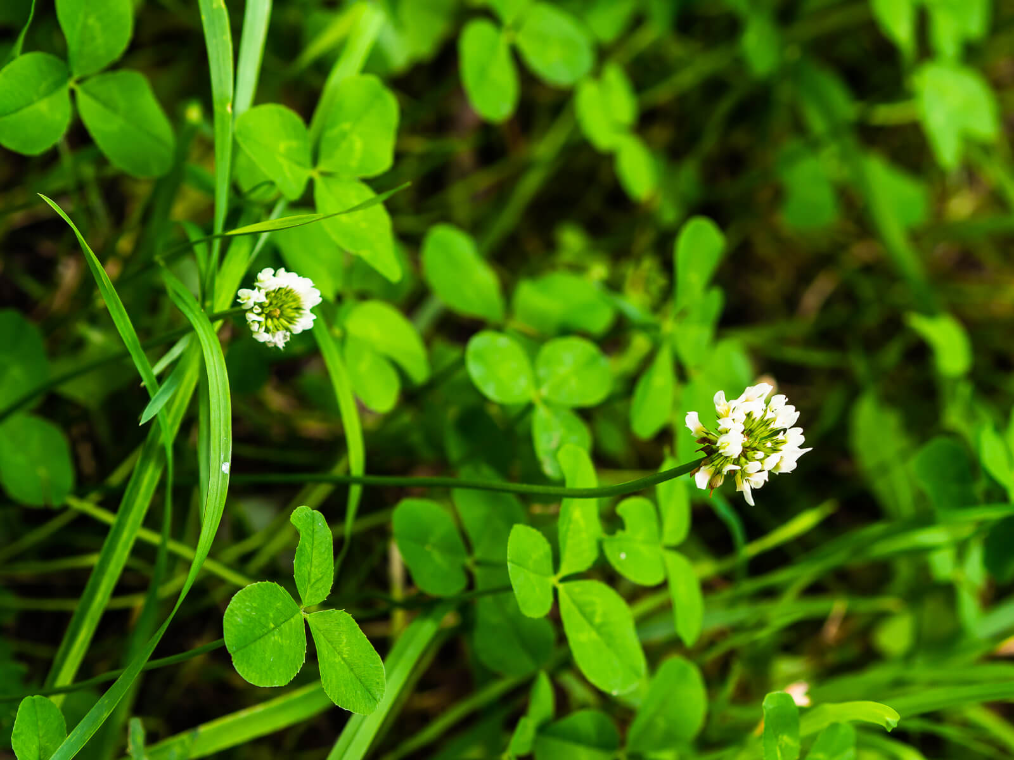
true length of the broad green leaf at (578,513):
0.02 m
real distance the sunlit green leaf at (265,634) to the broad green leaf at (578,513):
0.06 m
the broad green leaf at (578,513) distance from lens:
0.20 m
